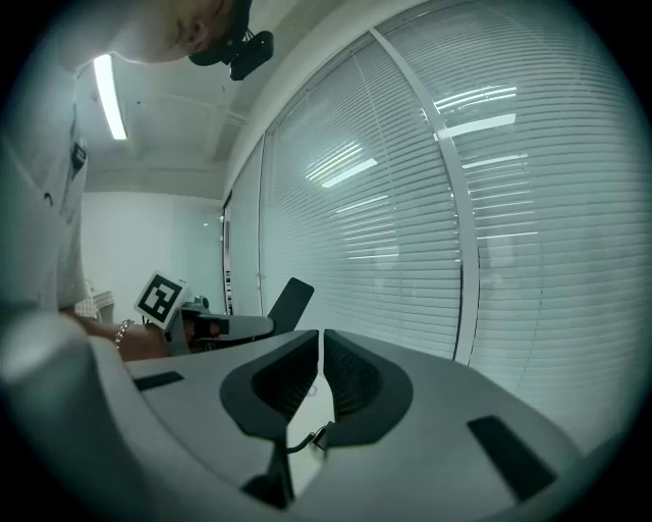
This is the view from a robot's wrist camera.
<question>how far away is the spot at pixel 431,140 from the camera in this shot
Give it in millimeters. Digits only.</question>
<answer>298</answer>
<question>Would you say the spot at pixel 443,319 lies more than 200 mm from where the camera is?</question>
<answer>yep</answer>
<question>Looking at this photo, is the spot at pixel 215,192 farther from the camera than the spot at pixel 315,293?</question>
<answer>yep</answer>
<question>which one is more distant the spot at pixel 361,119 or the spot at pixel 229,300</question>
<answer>spot at pixel 229,300</answer>
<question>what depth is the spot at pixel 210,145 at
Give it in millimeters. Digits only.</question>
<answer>1923</answer>
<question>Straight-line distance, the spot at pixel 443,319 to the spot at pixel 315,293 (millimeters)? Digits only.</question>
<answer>461</answer>
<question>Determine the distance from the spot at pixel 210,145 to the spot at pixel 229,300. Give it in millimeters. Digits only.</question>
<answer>2744</answer>
